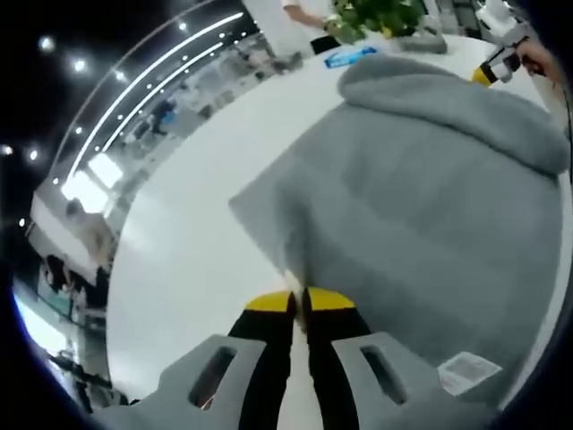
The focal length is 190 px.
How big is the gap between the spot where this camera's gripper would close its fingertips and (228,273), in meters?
0.060

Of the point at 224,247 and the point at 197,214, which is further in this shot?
the point at 197,214

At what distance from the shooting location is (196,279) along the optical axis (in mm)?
150

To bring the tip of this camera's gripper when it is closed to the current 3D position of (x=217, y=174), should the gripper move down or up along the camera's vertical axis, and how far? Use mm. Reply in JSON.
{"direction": "up", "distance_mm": 111}

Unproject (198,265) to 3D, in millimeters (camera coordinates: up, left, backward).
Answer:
(-52, 93, -161)

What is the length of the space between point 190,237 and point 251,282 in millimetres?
100

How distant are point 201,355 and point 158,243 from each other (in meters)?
0.203

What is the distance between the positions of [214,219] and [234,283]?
9.0 cm

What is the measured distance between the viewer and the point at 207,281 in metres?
0.147

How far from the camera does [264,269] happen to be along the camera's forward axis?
0.490ft

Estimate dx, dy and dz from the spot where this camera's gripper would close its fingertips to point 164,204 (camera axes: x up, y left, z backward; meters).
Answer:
(0.061, 0.209, -0.132)

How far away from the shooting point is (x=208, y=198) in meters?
0.241

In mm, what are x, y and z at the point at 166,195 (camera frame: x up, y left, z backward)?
(27, 221, -276)

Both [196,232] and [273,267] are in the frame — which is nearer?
[273,267]

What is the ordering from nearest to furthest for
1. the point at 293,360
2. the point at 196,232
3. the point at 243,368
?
the point at 243,368
the point at 293,360
the point at 196,232

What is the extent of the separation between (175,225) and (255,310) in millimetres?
192

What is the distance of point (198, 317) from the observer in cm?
12.2

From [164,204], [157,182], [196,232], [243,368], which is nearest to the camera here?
[243,368]

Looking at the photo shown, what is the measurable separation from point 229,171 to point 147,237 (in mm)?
164

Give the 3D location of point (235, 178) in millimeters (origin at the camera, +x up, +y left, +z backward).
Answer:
(47, 86, -262)

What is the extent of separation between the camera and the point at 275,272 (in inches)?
5.72

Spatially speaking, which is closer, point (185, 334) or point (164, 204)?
point (185, 334)

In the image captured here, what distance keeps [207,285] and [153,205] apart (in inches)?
8.68

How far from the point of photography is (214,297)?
0.441 ft

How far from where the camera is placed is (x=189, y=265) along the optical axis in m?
0.162

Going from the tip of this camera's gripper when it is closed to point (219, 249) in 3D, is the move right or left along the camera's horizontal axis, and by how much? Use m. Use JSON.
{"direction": "left", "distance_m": 0.070}

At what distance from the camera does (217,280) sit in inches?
5.76
